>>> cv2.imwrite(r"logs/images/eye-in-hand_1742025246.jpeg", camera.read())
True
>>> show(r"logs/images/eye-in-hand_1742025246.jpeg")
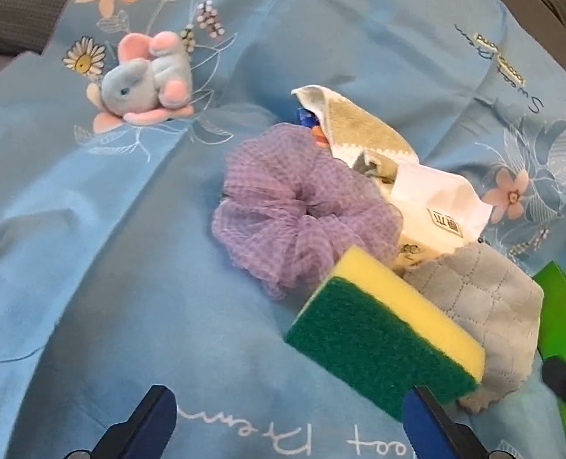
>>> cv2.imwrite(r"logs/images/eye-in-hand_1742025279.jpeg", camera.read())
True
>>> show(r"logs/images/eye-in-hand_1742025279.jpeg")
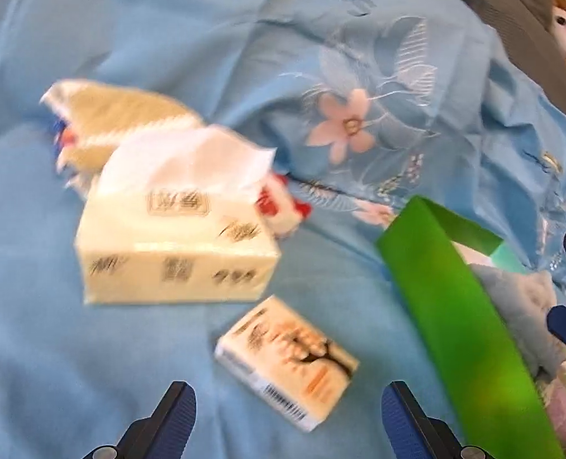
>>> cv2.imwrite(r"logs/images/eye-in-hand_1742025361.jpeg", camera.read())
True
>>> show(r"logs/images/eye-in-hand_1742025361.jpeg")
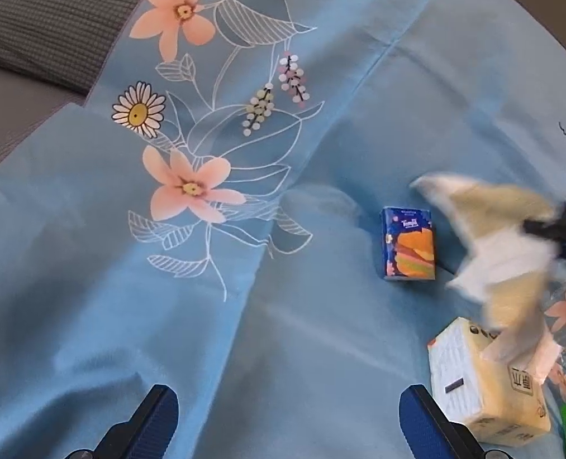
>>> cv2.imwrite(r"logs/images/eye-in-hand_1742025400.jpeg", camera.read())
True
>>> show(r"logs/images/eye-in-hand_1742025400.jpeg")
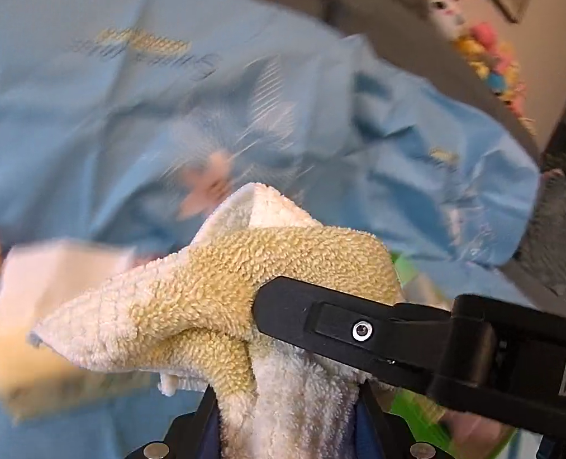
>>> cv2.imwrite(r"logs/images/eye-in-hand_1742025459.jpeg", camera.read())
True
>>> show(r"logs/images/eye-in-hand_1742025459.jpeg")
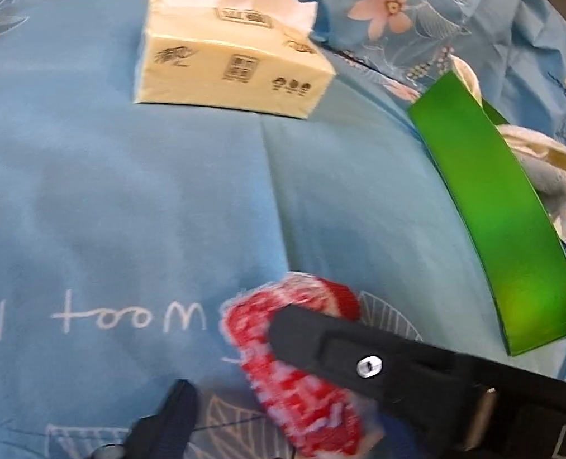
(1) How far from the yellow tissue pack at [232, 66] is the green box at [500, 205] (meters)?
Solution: about 0.220 m
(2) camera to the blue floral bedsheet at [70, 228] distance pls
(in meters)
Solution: about 0.129 m
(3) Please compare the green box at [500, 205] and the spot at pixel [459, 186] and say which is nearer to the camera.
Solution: the green box at [500, 205]
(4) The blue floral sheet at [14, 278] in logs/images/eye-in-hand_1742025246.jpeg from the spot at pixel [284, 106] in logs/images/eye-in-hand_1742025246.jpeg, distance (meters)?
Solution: about 0.347 m
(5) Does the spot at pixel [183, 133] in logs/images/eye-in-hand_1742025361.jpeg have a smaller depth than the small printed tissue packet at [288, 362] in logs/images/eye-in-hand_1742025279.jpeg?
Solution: no
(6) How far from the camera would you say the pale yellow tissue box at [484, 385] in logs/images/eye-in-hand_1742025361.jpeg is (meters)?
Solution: about 0.198 m
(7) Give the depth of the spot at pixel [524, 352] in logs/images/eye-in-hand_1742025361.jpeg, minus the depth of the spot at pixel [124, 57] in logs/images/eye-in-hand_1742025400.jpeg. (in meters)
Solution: -0.083 m
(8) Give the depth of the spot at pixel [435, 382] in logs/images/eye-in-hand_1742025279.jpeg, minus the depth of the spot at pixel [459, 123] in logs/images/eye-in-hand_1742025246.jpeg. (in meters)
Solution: -0.146 m
